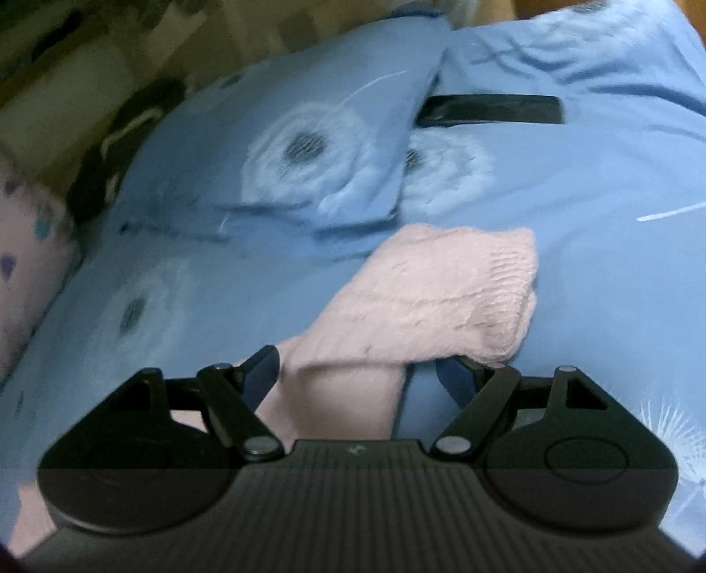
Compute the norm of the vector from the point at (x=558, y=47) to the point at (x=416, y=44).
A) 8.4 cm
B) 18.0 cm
B
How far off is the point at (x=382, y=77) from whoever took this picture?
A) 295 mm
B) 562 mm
A
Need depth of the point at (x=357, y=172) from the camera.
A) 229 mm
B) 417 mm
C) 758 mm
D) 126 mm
A
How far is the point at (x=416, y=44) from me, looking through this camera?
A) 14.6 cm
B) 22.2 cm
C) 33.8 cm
C
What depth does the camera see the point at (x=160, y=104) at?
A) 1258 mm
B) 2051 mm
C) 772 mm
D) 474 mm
C
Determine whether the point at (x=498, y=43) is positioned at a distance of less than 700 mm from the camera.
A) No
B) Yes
B
